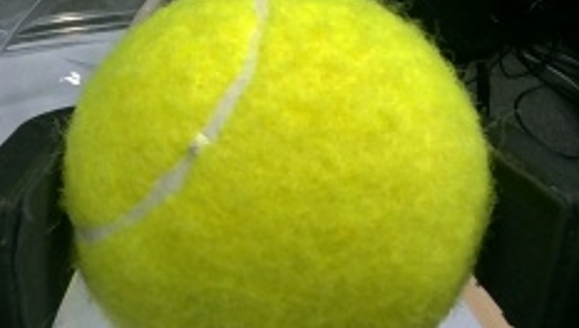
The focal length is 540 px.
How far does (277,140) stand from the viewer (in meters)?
0.064

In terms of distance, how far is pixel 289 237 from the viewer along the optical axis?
65 mm

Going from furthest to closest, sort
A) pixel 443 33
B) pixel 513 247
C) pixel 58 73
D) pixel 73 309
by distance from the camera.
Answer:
pixel 443 33
pixel 58 73
pixel 73 309
pixel 513 247

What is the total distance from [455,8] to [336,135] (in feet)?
5.359

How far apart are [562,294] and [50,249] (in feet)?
0.229

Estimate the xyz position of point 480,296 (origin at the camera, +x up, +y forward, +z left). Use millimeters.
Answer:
(-95, 423, -136)

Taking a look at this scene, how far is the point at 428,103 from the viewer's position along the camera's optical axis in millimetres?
73

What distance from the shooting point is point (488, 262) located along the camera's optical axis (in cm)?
9.2

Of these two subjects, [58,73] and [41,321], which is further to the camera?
[58,73]

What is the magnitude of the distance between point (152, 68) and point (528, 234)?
0.058 metres

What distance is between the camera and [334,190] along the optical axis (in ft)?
0.215

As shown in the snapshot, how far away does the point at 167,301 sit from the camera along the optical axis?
6.8 cm

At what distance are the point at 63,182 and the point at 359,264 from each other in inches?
1.73

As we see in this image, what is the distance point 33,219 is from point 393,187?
47 millimetres

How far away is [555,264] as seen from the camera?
0.255ft

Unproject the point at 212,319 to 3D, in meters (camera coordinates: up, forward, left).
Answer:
(-0.019, 0.068, 0.010)

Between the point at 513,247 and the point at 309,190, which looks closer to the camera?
the point at 309,190

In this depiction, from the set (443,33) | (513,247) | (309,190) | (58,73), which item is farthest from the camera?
(443,33)

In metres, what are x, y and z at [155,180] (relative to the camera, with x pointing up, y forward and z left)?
(-0.002, 0.066, 0.017)

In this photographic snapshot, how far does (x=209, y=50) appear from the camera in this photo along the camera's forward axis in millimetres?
67

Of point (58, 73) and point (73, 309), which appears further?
point (58, 73)

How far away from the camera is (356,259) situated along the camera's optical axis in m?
0.067

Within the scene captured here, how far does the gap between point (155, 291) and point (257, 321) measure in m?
0.013
